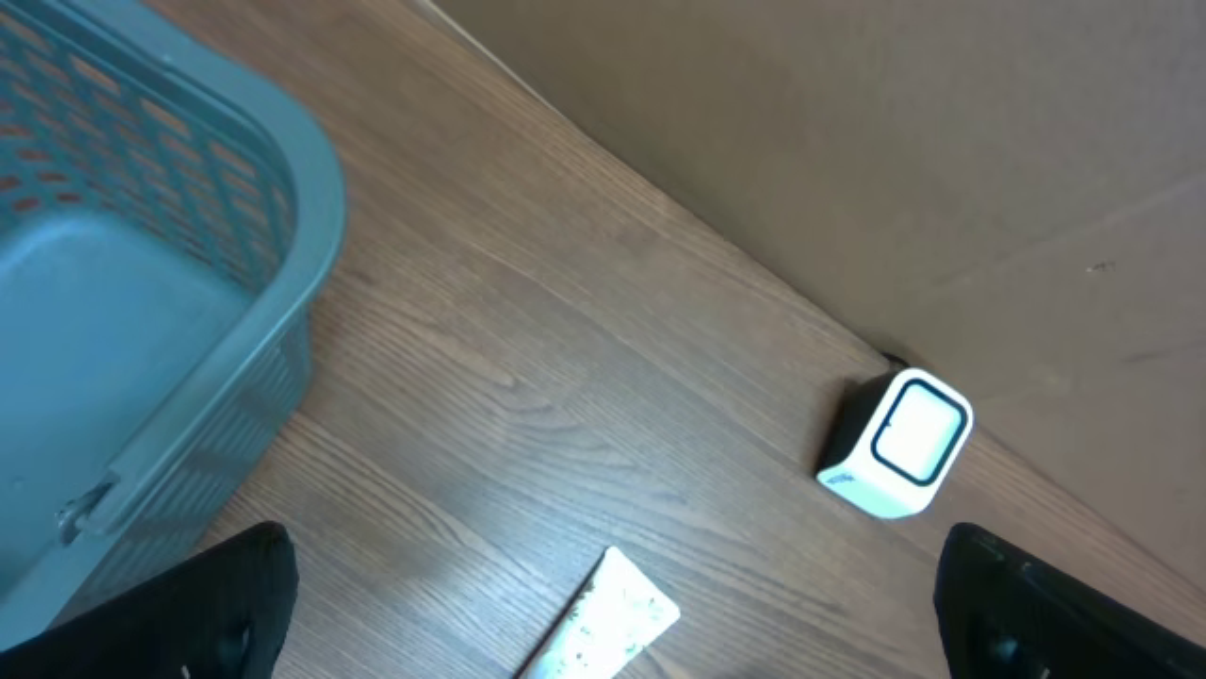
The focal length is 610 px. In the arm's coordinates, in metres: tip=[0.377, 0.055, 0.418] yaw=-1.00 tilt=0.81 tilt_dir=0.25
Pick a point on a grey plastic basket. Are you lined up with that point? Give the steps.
Grey plastic basket: at (174, 182)
Spot straight below the gripper: (433, 537)
Offset right in the image ≈ -0.172 m
Offset up in the image ≈ 0.195 m
Image right, in the arm's axes = (cos(yaw), sin(yaw)) = (cos(-1.00), sin(-1.00)) = (0.540, -0.841)
Image up, in the arm's axes = (-sin(yaw), cos(yaw)) = (0.841, 0.540)
Move = offset right × image right + offset up × image up = -0.172 × (0.540, -0.841) + 0.195 × (0.841, 0.540) = (0.071, 0.250) m
Target = tip + move = (0.377, 0.055) + (0.071, 0.250) = (0.448, 0.305) m
Distance to move = √(0.071² + 0.250²) = 0.260 m
Lined up (within 0.02 m)? 0.260 ≥ 0.02, so no
